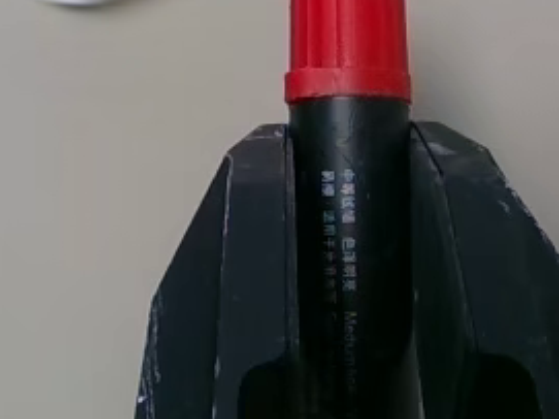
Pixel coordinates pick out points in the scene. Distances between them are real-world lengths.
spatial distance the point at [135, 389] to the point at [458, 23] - 4.2 inches
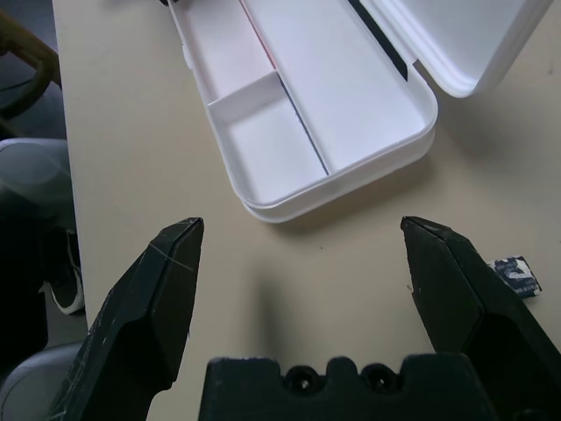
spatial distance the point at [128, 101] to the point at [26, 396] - 9.6 inches
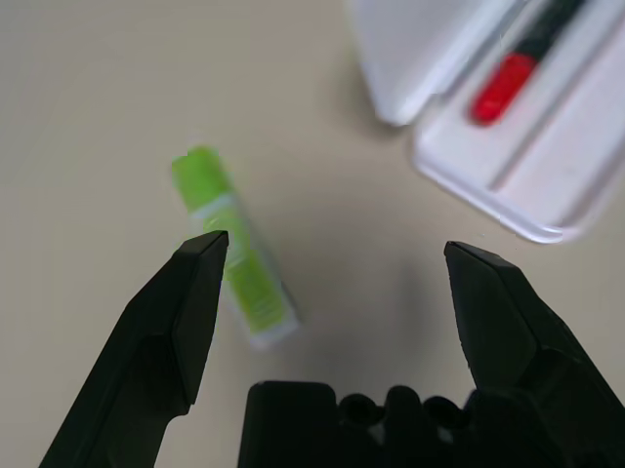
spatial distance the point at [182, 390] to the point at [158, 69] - 8.4 inches
